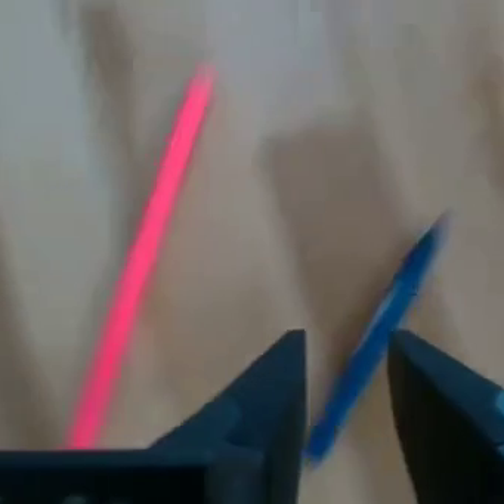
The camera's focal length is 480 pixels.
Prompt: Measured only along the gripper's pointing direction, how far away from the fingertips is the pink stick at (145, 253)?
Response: About 53 millimetres along the axis.

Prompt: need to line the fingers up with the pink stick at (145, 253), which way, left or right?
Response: From what I can see, left.

